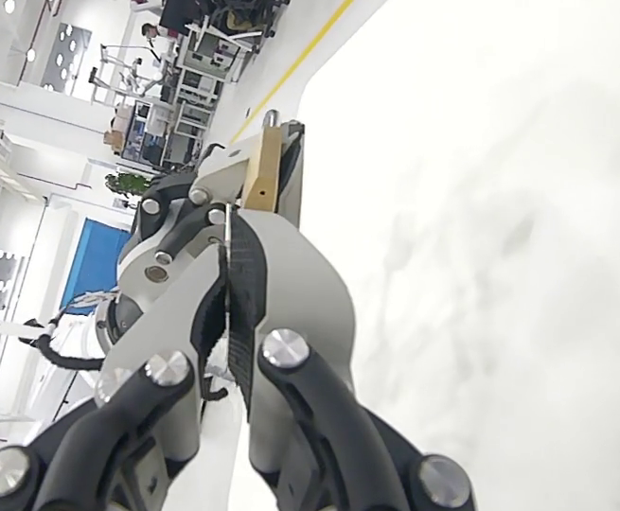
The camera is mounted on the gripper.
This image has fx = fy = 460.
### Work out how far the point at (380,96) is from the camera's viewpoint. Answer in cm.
I'd say 42.5 cm.

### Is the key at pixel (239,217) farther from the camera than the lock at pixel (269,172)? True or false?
false

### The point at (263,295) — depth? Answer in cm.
Somewhere near 10.2 cm.

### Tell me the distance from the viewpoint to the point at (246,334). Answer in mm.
Somewhere near 105 mm.

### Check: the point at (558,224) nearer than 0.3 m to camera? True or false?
true

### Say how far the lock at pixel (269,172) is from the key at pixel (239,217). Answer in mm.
My estimate is 46 mm.

